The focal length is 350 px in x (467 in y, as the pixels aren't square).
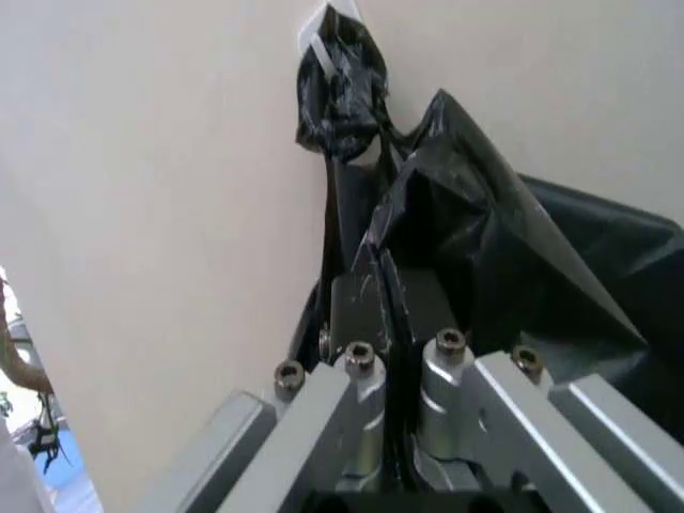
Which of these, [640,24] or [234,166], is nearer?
[640,24]

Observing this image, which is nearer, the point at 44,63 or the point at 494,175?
the point at 494,175

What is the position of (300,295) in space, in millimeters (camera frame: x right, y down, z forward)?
(-31, 25, 304)

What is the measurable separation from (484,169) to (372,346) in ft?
0.239

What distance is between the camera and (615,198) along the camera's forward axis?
202 millimetres

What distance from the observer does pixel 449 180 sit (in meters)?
0.123

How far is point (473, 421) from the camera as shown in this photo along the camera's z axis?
0.080 meters

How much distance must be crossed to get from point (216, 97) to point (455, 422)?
0.945 feet

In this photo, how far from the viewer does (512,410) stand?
0.219 feet

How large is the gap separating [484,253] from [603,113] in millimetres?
142

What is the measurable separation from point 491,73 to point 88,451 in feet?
1.939

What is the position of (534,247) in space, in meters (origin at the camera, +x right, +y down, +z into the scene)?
(0.069, -0.003, 0.119)

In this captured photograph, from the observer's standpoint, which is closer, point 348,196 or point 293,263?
point 348,196

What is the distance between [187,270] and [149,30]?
0.172 meters

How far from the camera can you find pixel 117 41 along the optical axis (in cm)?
33.0

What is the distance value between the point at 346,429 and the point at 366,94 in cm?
18.0

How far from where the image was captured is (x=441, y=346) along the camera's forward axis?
86 mm

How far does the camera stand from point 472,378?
0.259ft

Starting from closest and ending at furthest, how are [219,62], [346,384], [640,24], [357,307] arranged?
1. [346,384]
2. [357,307]
3. [640,24]
4. [219,62]

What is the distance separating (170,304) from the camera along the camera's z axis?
0.367 meters

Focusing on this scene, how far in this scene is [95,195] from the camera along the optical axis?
37.8 centimetres

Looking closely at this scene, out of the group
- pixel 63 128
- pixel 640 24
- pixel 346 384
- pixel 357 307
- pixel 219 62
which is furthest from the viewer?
pixel 63 128

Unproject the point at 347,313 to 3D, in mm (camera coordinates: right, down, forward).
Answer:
(3, 13, 103)
